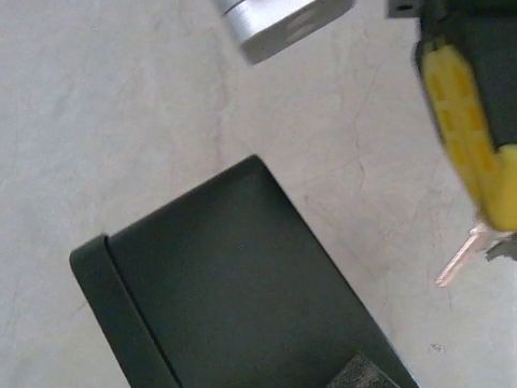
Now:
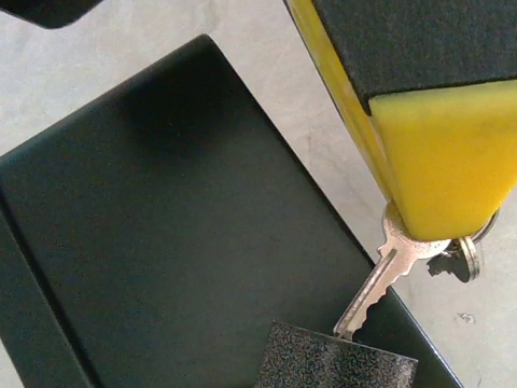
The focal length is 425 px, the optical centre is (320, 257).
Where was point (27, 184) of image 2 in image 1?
[137, 246]
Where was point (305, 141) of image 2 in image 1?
[303, 200]
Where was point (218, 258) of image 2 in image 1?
[272, 297]
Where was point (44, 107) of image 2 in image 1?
[76, 166]
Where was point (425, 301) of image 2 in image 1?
[404, 334]
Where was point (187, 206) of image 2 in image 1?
[251, 263]
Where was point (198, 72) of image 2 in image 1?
[257, 173]
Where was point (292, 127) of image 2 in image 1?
[292, 188]
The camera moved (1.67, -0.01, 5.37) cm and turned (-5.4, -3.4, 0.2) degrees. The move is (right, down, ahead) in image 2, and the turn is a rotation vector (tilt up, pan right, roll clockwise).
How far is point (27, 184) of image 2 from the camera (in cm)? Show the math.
Match in image 1: (137, 246)
Lens distortion: small
Without the rotation = (137, 246) rotated by (5.4, 3.4, -0.2) degrees = (165, 207)
Parallax in x = 165 - 27 = 138 px
Pixels from centre = 165 - 320 = -155 px
Depth = (focal length * move right - pixels from centre * move ahead) / parallax = (425 * 1.67 - (-155) * 5.37) / 138 = (709.75 - (-832.35)) / 138 = 1542.1 / 138 = 11.2 cm
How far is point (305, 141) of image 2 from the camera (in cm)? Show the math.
Match in image 1: (303, 200)
Lens distortion: small
Without the rotation = (303, 200) rotated by (5.4, 3.4, -0.2) degrees = (328, 159)
Parallax in x = 328 - 305 = 23 px
Pixels from centre = 328 - 320 = 8 px
Depth = (focal length * move right - pixels from centre * move ahead) / parallax = (425 * 1.67 - 8 * 5.37) / 23 = (709.75 - 42.96) / 23 = 666.79 / 23 = 29.0 cm
